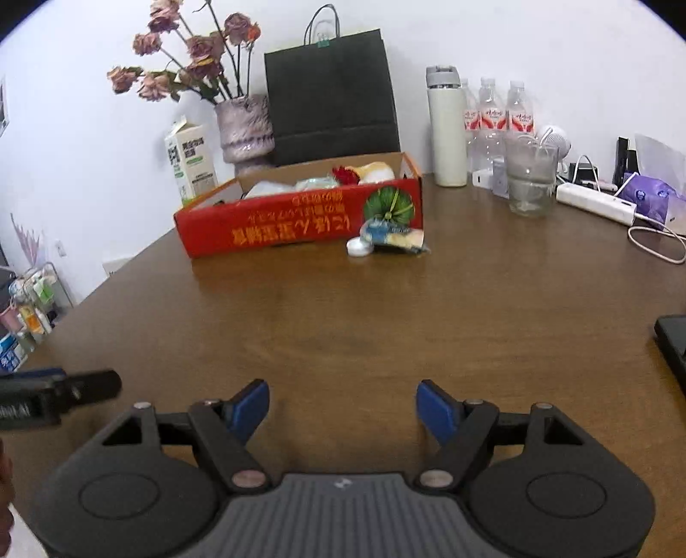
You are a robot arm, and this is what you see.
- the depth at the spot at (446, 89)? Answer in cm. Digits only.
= 44.1
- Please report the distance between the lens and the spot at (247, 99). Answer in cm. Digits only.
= 54.6
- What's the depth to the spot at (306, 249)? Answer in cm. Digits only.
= 37.9
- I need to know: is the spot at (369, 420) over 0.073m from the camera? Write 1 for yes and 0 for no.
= 1
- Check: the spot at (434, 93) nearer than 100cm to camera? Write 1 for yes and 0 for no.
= 1
